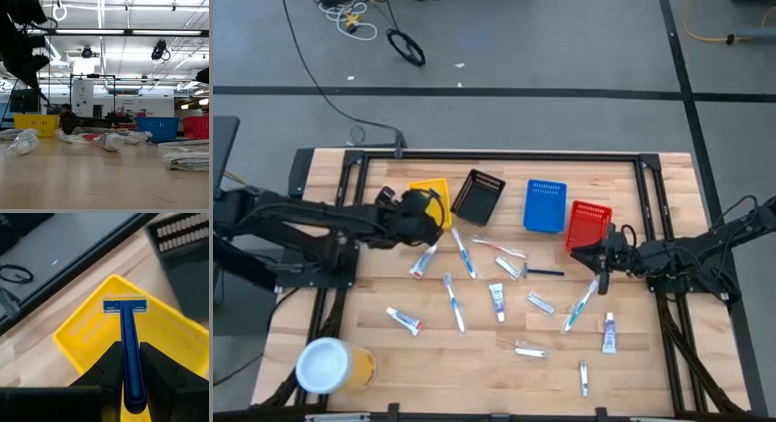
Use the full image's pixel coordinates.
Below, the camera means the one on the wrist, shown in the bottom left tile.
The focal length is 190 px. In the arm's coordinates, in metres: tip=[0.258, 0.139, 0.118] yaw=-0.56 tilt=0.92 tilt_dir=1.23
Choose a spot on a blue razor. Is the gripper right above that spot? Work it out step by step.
Blue razor: pixel (129, 344)
Where the gripper would land: (132, 352)
Offset right in the image ≈ 0.000 m
Offset up in the image ≈ 0.001 m
Image right, in the arm's axes = (cos(yaw), sin(yaw)) = (cos(-0.56), sin(-0.56)) = (0.847, -0.531)
Image up, in the arm's axes = (-sin(yaw), cos(yaw)) = (0.531, 0.847)
Move = offset right × image right + offset up × image up = 0.000 × (0.847, -0.531) + 0.001 × (0.531, 0.847) = (0.001, 0.001) m
New position = tip + move = (0.258, 0.139) + (0.001, 0.001) = (0.259, 0.140) m
Distance to move = √(0.001² + 0.001²) = 0.001 m
Lined up (within 0.02 m)? 0.001 < 0.02, so yes
